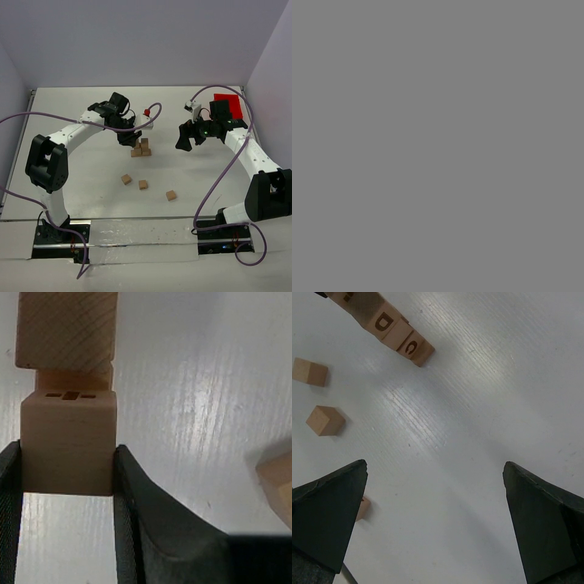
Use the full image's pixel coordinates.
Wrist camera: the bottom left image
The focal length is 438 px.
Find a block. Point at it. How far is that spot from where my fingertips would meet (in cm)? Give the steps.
Where the fingertips would meet: at (69, 451), depth ≈ 14.9 cm
Block: at (68, 441), depth ≈ 13.8 cm
Ahead = object depth - fingertip depth = 13.8 - 14.9 = -1.1 cm
Right of the fingertips ≈ 0.0 cm
Down from the fingertips ≈ -0.4 cm
Straight-line distance = sqrt(ahead^2 + right^2 + down^2) = sqrt((-1.1)^2 + 0.0^2 + (-0.4)^2) = 1.2 cm
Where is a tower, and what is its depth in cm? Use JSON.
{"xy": [66, 319], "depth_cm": 13.4}
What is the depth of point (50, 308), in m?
0.133
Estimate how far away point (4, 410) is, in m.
0.247
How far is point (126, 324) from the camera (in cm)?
23.7
